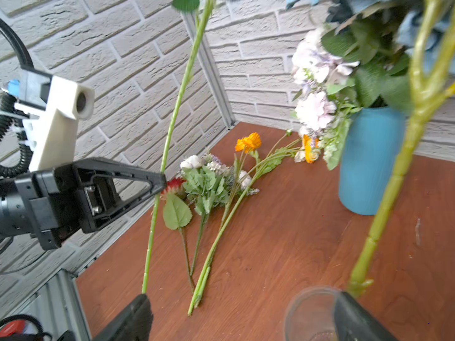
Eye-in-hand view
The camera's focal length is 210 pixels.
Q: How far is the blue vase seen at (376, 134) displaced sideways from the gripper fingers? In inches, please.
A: The sideways correction needed to align the end effector with the blue vase seen at (376, 134) is 7.5 in to the right.
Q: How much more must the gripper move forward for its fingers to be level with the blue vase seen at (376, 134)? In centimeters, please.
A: The forward offset of the blue vase seen at (376, 134) from the gripper's fingertips along the approach axis is 22.8 cm.
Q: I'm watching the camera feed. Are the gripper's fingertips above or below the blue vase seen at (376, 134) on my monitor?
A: The gripper's fingertips appear below the blue vase seen at (376, 134) in the photo.
